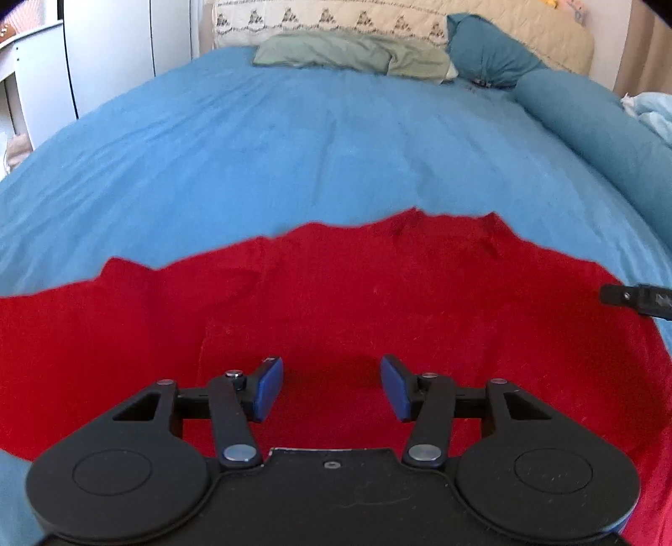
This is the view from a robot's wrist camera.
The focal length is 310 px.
For this image, determine the depth of pixel (402, 186). Write numbers in words. -> Thirty centimetres
What's the straight distance from pixel (376, 208) over to the green pillow at (348, 55)? Write numbers in words. -> Eighty centimetres
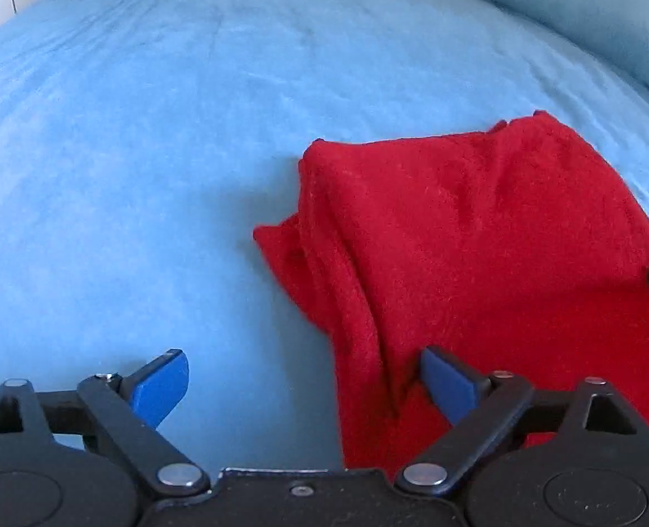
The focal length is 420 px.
For this image, determine the depth of the folded red garment at (485, 253). Write numbers in words. -> Eighteen centimetres
What's the straight distance from the blue bed sheet at (83, 124) over to the teal bolster at (574, 2)? Write numbers in words. -> Seventy-five centimetres
